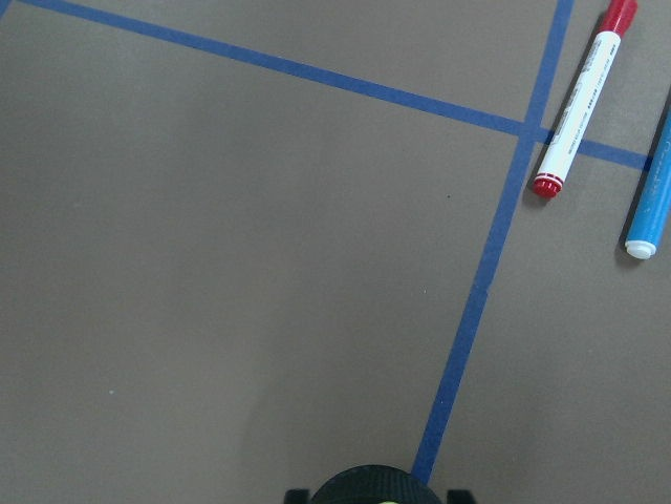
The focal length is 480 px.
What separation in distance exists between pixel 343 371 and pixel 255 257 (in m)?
0.086

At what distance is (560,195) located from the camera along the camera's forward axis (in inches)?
11.33

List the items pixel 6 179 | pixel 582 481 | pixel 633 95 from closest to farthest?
pixel 582 481 → pixel 633 95 → pixel 6 179

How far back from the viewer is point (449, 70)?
31.6 cm

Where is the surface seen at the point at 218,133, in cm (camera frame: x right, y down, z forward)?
(-7.8, -7.7, 32.2)

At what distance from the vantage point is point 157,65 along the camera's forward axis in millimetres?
341

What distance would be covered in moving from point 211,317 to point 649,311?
24.8cm

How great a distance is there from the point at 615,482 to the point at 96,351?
296 mm

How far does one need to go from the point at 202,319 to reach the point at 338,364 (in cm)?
8.6

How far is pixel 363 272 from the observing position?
0.287 metres

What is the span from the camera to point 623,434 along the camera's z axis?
0.251m

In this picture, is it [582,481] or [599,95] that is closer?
[582,481]

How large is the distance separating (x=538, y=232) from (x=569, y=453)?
120mm

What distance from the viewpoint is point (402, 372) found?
270 mm

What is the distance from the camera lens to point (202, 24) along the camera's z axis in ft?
1.135

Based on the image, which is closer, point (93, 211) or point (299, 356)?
point (299, 356)

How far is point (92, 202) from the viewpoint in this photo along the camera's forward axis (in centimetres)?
31.8

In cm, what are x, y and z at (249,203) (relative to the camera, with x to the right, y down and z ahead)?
(-5.5, -3.0, 30.7)

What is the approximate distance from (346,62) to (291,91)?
42mm

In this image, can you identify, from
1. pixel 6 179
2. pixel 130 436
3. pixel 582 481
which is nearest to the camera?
pixel 582 481

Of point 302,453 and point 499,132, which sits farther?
point 499,132

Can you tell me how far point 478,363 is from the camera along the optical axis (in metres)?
0.267

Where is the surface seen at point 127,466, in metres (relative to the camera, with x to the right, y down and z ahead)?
(-0.118, 0.122, 0.272)
